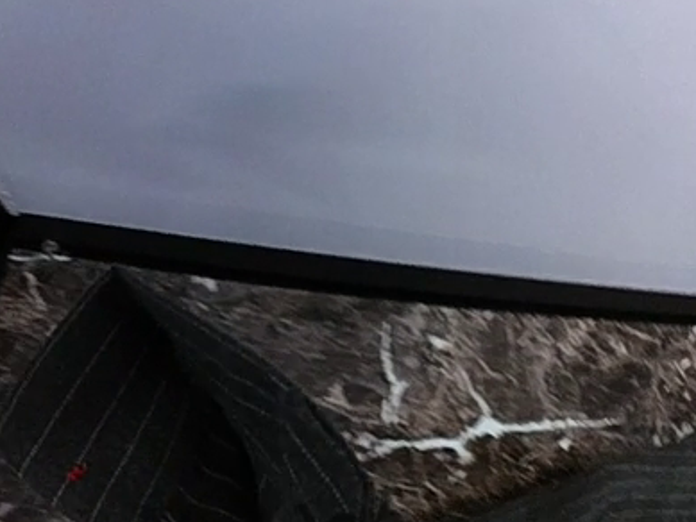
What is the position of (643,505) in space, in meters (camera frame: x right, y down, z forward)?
(0.209, 0.178, 0.382)

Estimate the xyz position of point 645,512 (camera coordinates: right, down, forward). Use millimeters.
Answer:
(210, 183, 380)

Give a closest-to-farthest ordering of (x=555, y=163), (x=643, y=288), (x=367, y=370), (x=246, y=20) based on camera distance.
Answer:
(x=246, y=20), (x=555, y=163), (x=367, y=370), (x=643, y=288)

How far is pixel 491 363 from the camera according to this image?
16.47 inches

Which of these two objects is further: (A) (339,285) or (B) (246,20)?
(A) (339,285)

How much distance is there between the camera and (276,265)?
17.23 inches

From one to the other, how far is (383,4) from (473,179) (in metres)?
0.14

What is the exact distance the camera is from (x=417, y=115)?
0.998 feet

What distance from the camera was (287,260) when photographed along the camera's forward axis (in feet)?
1.45

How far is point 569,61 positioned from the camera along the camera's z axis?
0.26 metres

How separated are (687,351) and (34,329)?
49.2cm

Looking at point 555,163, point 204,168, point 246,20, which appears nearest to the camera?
point 246,20

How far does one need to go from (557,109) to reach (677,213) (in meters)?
0.14

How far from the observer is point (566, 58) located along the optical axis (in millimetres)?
257

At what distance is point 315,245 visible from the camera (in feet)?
1.46

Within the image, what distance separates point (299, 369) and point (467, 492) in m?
0.14

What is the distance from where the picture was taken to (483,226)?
40.0 cm

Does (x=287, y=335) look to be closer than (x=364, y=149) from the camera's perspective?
No

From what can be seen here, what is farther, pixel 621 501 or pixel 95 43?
pixel 621 501

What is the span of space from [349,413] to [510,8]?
268mm

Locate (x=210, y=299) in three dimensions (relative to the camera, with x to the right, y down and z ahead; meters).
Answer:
(-0.095, 0.027, 0.416)

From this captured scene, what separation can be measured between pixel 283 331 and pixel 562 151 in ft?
0.71

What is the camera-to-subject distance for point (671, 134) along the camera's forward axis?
0.30 metres
